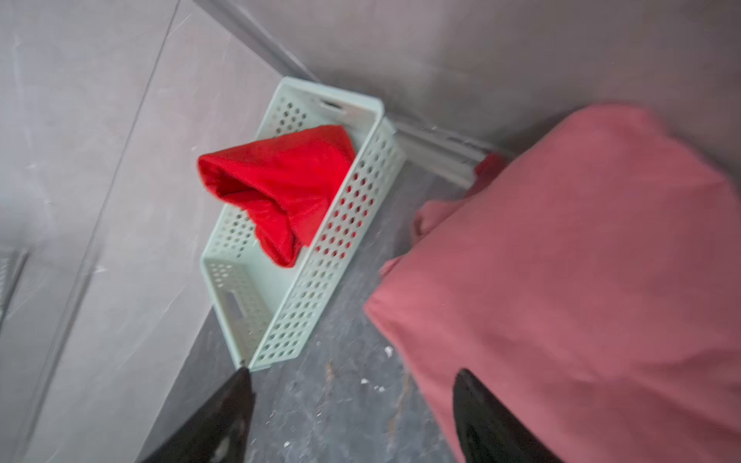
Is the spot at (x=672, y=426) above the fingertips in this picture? no
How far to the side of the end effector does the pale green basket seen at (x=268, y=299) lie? 14.6 cm left
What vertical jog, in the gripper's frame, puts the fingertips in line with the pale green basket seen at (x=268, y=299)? 21.6 cm down
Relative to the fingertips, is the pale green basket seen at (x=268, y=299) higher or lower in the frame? higher
